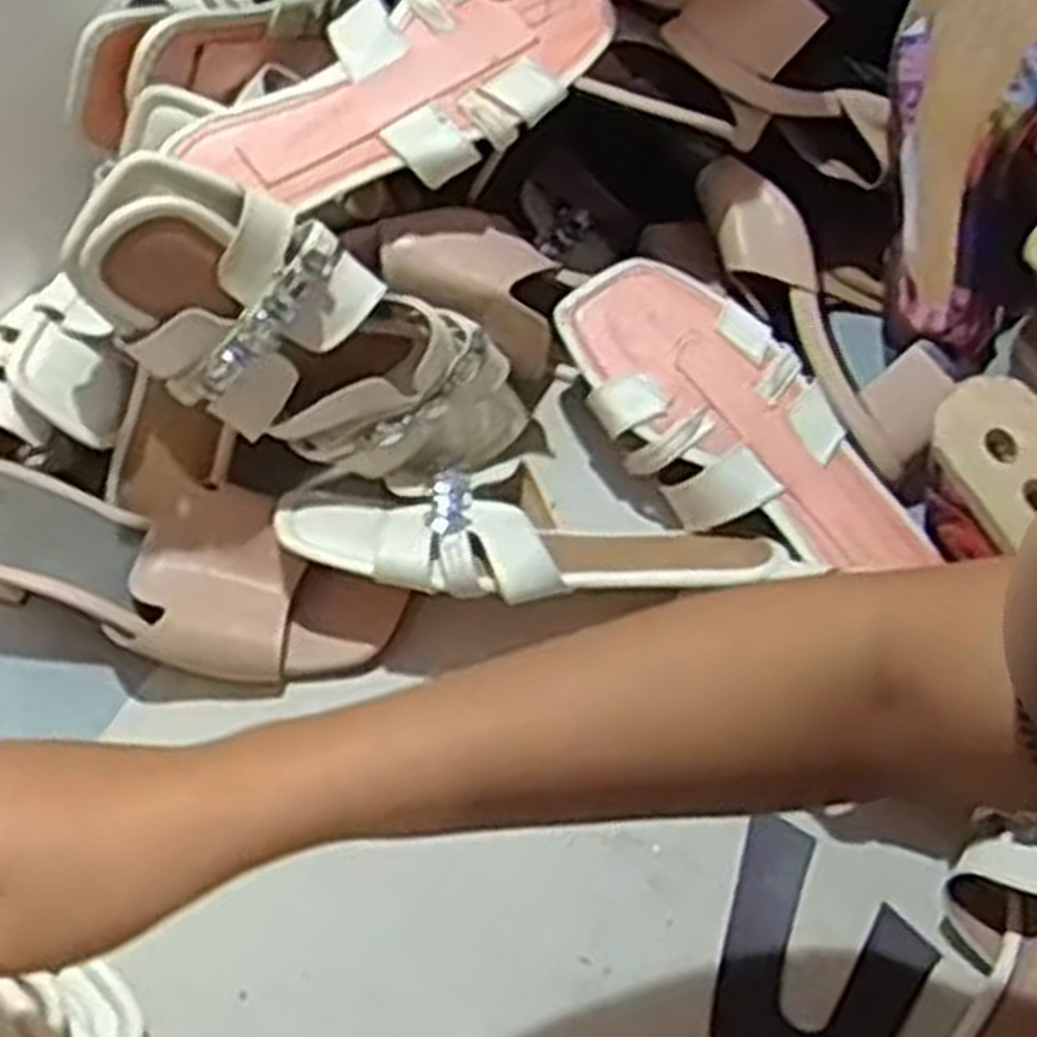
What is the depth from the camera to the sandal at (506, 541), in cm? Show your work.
Edge pixels: (273, 513), (804, 575)
True span across the view ≈ 26.0 cm
Span in the image = sqrt((804 - 273)^2 + (575 - 513)^2) = 535 px
Focal length ≈ 1310 px
Depth = focal length * true span / span in the image = 1310 * 26.0 / 535 = 63.7 cm
